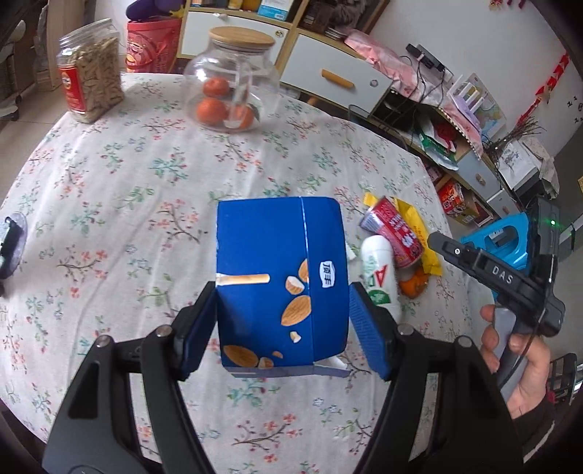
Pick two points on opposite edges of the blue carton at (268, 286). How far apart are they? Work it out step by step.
Real size ≈ 6.6 cm
Opposite edges: (216, 287), (348, 286)
Apparent size = √((348 - 216)² + (287 - 286)²) = 132 px
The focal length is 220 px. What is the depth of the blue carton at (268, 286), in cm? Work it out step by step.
Distance from the camera = focal length × real size / apparent size = 220 × 6.6 / 132 = 11.0 cm
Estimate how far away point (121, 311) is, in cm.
13.7
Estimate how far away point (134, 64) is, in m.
0.564
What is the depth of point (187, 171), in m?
0.222
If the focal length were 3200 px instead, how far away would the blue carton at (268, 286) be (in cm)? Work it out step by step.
Distance from the camera = focal length × real size / apparent size = 3200 × 6.6 / 132 = 160.0 cm
